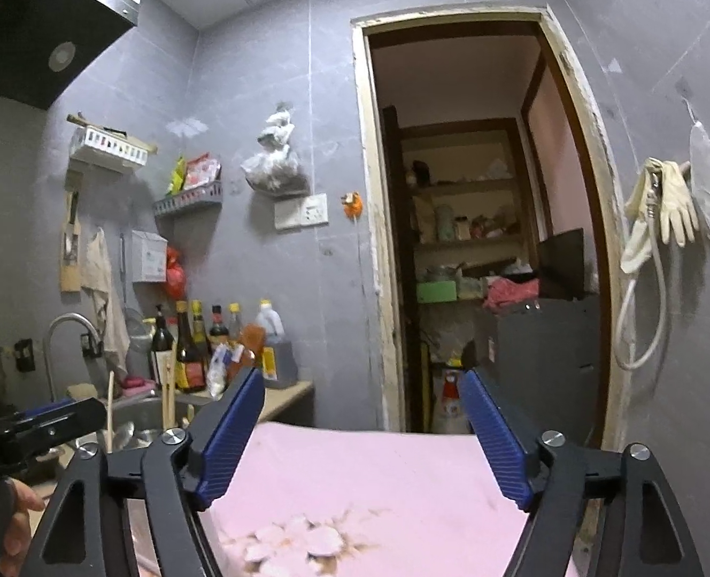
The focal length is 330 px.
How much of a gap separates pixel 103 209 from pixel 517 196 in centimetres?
215.6

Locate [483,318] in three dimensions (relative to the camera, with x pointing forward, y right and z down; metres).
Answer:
(1.355, 0.557, 0.134)

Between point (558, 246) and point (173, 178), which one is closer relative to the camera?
point (173, 178)

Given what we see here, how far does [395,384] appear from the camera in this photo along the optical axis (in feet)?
2.880

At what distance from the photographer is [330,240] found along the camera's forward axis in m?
0.906

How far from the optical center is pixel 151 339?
87.4 centimetres

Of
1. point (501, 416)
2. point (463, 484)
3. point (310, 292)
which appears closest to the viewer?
point (501, 416)

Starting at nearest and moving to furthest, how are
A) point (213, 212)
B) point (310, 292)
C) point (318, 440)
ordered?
point (318, 440), point (310, 292), point (213, 212)

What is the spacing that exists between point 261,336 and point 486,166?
6.085 feet

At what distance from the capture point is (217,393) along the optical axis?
792 millimetres

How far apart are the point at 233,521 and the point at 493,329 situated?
1111mm

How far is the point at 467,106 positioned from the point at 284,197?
1654 millimetres

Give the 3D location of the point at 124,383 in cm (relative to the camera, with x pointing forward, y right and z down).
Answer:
(75.4, -66.8, 27.8)

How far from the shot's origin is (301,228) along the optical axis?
92.8 centimetres

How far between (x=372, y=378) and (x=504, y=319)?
557mm

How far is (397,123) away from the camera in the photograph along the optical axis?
5.932 ft

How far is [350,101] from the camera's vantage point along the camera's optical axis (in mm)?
887

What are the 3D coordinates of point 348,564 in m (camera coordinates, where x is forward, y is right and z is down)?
(0.230, -0.007, 0.262)

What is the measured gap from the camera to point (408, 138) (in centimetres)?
207.1

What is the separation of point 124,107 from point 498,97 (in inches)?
84.26

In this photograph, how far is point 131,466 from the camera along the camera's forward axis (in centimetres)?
6.9

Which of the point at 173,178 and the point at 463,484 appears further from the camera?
the point at 173,178

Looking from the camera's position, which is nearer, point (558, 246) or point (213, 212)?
point (213, 212)
